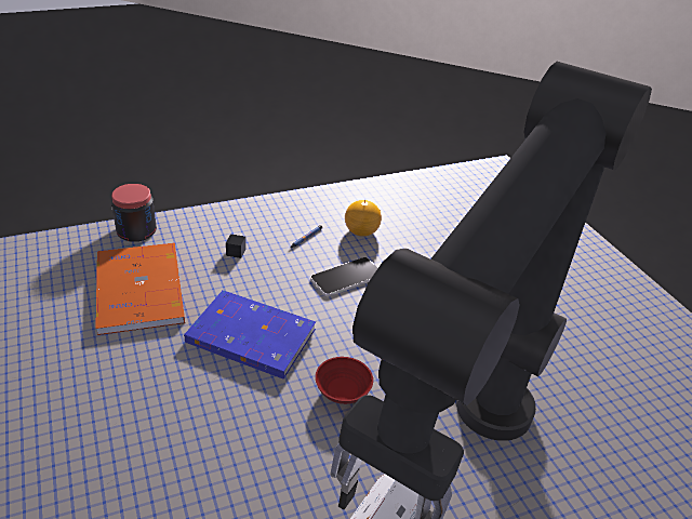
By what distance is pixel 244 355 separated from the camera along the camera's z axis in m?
1.159

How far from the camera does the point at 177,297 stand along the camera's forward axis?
1.265m

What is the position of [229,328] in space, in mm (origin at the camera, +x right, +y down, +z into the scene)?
(-216, 128, 1209)

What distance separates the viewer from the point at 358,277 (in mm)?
1370

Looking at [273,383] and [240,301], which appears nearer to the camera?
[273,383]

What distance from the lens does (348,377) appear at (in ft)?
3.791

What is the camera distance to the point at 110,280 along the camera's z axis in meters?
1.290

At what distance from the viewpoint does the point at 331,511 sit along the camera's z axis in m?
0.958

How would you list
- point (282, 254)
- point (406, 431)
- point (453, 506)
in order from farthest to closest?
point (282, 254)
point (453, 506)
point (406, 431)

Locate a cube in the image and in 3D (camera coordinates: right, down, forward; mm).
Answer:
(236, 245), at (-234, -29, 1385)

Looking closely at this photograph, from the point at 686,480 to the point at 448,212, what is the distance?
76.9 cm

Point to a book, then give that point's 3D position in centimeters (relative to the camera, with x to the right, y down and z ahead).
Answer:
[137,289], at (-41.1, 5.9, 127.6)

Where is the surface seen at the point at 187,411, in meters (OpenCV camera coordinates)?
(-0.263, 0.252, 1.077)

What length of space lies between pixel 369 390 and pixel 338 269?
0.351 m

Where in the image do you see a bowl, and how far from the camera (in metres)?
(344, 380), 1.152 metres

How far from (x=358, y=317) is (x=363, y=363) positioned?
621 millimetres

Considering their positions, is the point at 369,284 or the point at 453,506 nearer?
the point at 369,284

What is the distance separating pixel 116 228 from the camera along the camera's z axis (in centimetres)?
141.6

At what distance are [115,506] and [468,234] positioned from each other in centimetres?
68.1

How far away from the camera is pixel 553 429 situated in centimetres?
110.9
